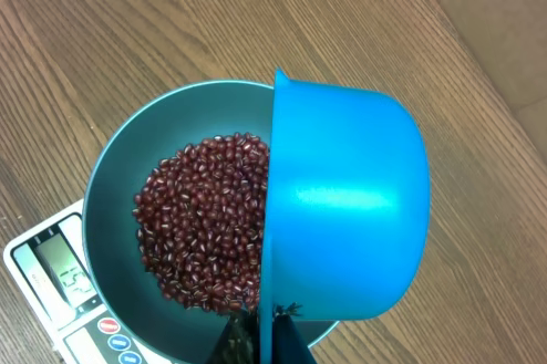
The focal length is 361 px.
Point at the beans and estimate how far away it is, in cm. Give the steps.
Pixel: (207, 233)
Edge pixels: (191, 307), (204, 140)
Span in the image = √((204 - 191)² + (307 - 140)²) = 168 px
Physical span ≈ 11.6 cm
Depth = focal length × physical span / span in the image = 361 × 11.6 / 168 = 24.9 cm
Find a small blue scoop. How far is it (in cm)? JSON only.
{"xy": [344, 210], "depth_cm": 10.1}
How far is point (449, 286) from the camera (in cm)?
33.9
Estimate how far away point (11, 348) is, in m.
0.26
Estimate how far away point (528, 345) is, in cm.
34.7
